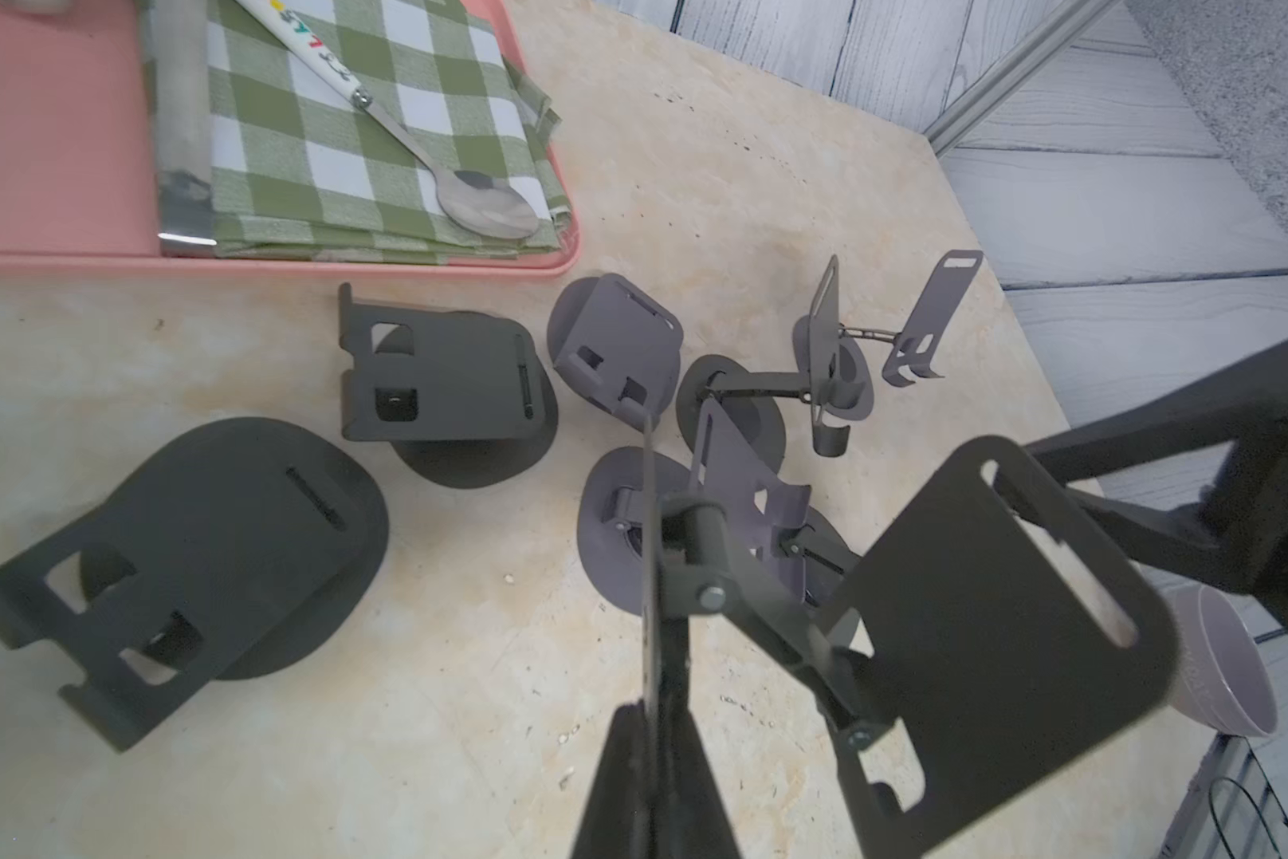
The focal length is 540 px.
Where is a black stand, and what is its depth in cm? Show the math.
Position in the image: (232, 546)
Opposite edges: (126, 479), (245, 677)
Apparent span = √((245 - 126)² + (677 - 479)²) = 231 px
True span ≈ 6.9 cm
Depth = focal length × true span / apparent span = 540 × 6.9 / 231 = 16.1 cm
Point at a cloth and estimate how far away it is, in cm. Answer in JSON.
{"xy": [323, 191], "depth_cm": 23.0}
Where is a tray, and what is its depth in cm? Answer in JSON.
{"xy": [4, 175], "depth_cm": 18.7}
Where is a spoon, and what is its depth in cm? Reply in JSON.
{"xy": [487, 207], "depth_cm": 27.0}
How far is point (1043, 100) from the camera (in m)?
0.642
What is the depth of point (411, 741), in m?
0.191
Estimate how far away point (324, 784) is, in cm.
17.4
